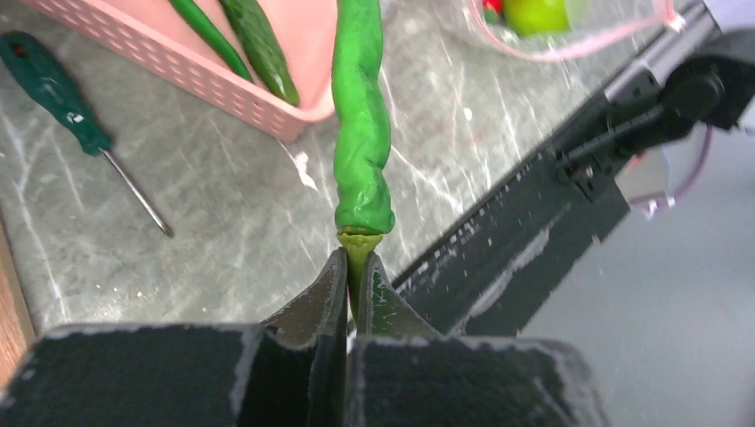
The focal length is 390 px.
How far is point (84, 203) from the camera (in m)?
0.27
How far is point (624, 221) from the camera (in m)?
0.44
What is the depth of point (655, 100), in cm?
37.9
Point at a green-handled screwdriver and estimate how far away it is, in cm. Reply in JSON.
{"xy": [37, 71], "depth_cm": 24.3}
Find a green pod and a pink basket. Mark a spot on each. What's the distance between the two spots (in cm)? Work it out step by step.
Green pod: at (258, 33), depth ≈ 29.0 cm
Pink basket: at (137, 27), depth ≈ 21.1 cm
Difference in the image plane ≈ 5.5 cm
Depth difference = 29.0 - 21.1 = 7.9 cm
Distance = √(difference in the image plane² + depth difference²) = √(5.5² + 7.9²) = 9.6 cm
